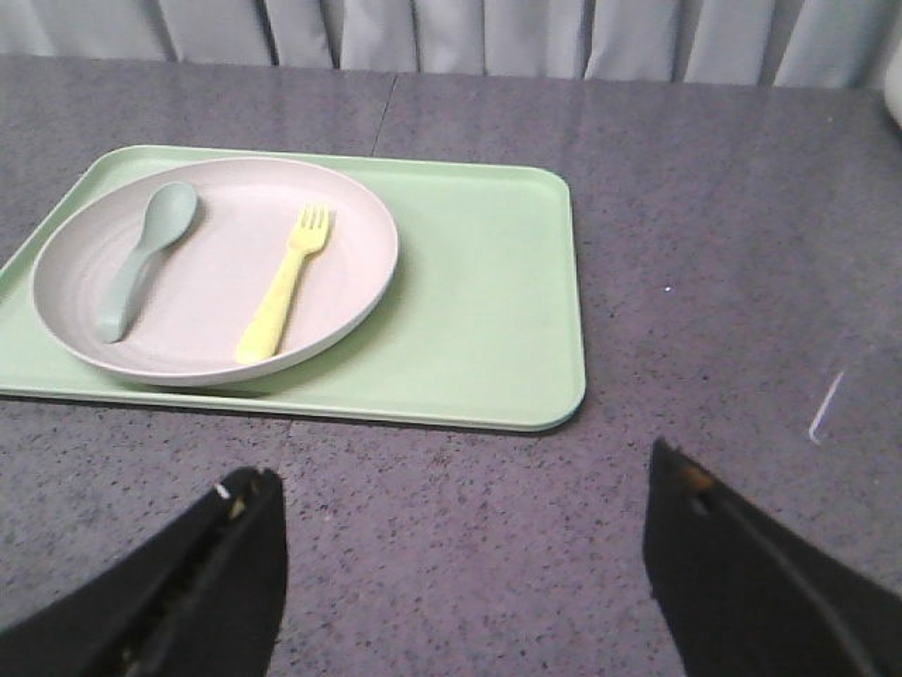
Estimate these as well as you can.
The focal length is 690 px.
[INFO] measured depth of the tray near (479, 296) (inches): 18.1
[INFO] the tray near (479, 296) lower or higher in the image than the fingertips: higher
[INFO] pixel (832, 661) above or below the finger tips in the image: below
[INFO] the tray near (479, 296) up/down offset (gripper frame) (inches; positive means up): -2.9
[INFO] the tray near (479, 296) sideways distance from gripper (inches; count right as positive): +0.6
